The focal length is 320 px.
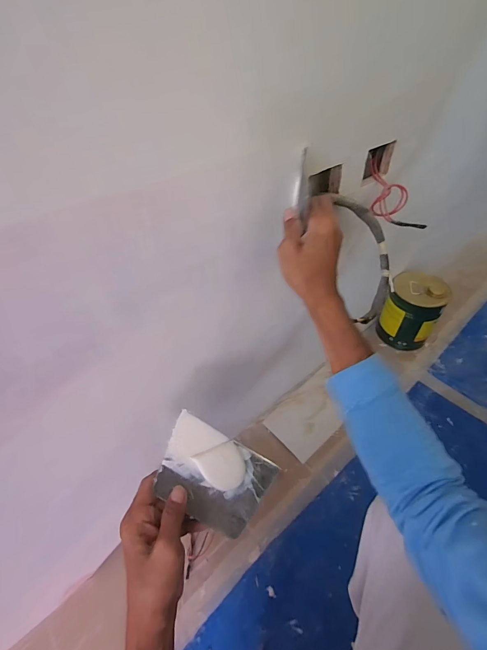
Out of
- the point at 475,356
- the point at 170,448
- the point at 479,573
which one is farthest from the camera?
the point at 475,356

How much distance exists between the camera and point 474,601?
0.243 metres

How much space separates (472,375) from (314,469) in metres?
0.614

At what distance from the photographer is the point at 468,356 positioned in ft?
3.465

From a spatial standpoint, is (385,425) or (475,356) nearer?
(385,425)

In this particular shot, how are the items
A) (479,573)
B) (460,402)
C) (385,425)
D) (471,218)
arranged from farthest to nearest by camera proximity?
(471,218) → (460,402) → (385,425) → (479,573)

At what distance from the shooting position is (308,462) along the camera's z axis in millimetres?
829

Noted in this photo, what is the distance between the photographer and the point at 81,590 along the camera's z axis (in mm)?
655

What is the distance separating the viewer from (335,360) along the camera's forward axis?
367mm

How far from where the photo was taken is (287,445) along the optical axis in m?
0.861

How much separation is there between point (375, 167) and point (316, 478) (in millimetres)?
699

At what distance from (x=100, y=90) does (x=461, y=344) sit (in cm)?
121.0

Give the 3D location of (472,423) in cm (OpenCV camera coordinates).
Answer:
(63.9, 27.5, 89.2)

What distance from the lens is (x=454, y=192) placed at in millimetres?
1348

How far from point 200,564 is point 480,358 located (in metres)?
1.031

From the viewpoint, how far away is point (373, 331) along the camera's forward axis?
114.7cm

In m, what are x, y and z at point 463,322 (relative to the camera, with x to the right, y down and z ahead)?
(0.784, -0.008, 1.138)

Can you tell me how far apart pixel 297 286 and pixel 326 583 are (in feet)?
2.172

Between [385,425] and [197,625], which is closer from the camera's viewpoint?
[385,425]

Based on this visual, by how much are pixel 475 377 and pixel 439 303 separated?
0.270 meters

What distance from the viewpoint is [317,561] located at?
0.691 m

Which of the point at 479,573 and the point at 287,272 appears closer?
the point at 479,573

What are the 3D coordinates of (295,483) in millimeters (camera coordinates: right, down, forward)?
(126, 387, 780)
